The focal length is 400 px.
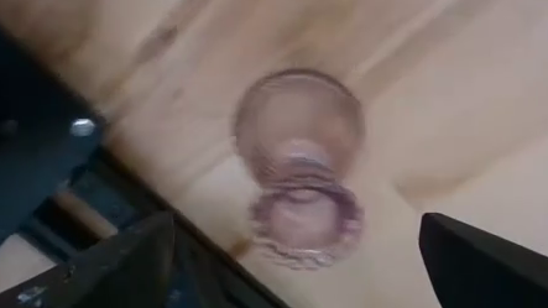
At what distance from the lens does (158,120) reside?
8.44 inches

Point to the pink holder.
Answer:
(301, 167)

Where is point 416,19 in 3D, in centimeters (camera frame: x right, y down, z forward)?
(7.1, -6.7, 20.4)

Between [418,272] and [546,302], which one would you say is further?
[418,272]

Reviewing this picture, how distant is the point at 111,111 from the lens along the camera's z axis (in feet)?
0.690

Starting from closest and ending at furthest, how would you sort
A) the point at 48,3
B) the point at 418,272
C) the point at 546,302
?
the point at 546,302 → the point at 48,3 → the point at 418,272

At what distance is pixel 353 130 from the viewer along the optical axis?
22.5 centimetres

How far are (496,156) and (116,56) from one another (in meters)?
0.219

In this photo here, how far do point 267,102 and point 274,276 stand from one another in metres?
0.118

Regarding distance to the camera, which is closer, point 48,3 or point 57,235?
point 48,3

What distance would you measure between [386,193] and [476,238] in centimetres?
15.9

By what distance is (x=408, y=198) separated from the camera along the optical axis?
24.6 cm

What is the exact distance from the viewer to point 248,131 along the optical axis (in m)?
0.221

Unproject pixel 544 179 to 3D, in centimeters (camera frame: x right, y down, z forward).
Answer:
(16.5, 1.6, 24.8)

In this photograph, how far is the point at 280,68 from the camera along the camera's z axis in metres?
0.209

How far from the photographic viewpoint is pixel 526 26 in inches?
8.28

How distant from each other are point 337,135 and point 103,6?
13.7cm

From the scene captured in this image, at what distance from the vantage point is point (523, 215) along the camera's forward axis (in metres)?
0.258
